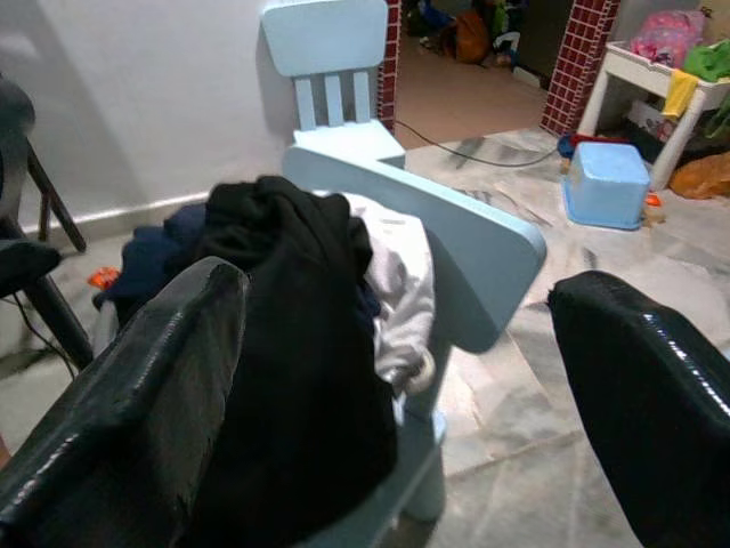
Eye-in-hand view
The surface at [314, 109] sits 146.1 centimetres from the camera.
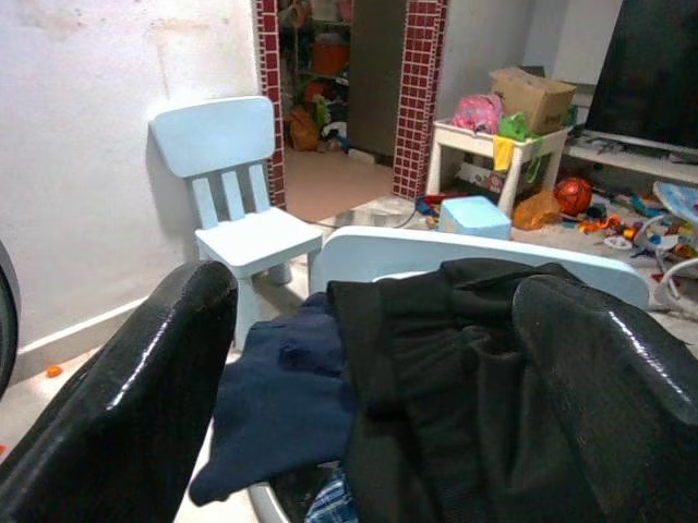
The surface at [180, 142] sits 121.2 centimetres from the camera.
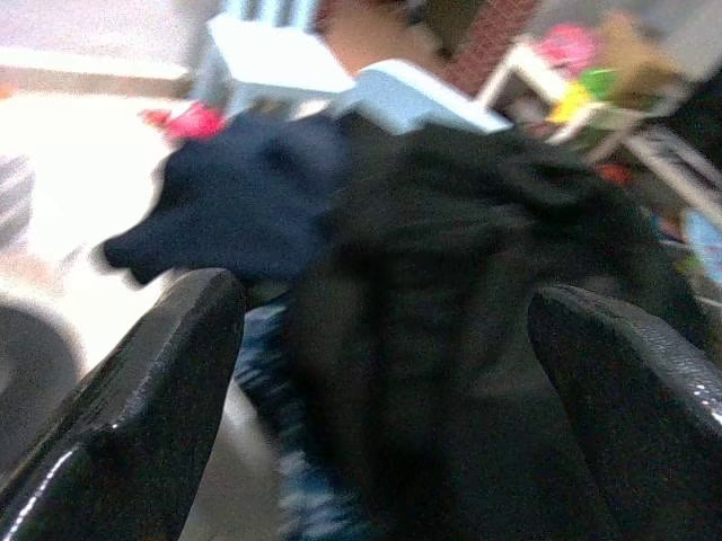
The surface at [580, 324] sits 8.2 centimetres from the camera.
